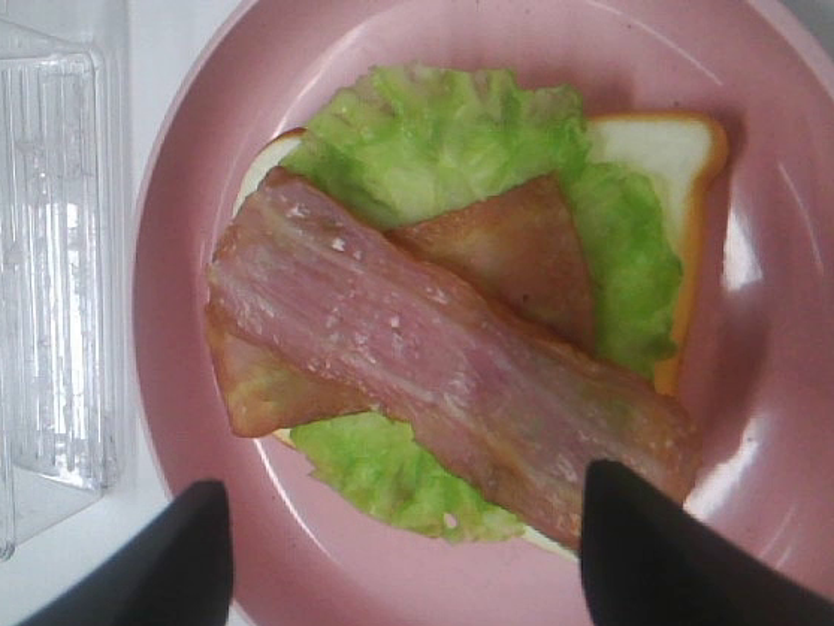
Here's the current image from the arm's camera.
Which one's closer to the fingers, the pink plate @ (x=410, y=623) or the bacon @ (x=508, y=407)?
the bacon
